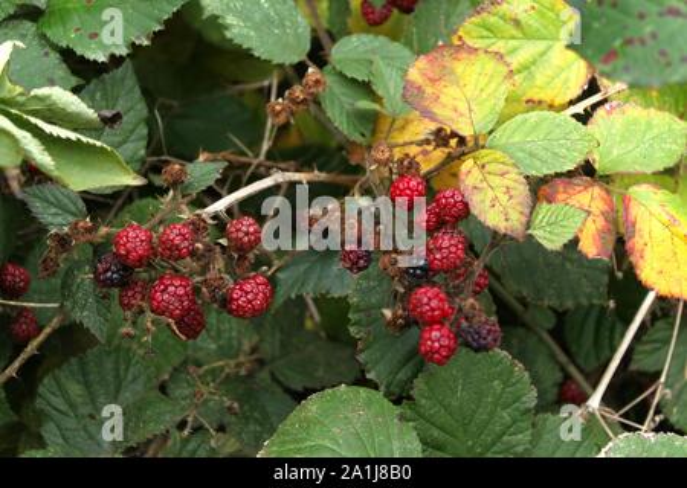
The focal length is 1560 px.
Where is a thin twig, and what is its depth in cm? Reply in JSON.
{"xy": [275, 182], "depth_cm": 51.4}
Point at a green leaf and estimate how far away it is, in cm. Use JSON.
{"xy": [344, 427], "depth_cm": 48.1}
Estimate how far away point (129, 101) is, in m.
0.53
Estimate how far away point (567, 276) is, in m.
0.55
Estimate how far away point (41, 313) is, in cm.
53.3
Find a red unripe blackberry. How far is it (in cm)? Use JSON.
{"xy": [249, 296], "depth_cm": 46.6}
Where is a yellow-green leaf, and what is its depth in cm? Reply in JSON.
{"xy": [458, 87], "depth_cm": 49.6}
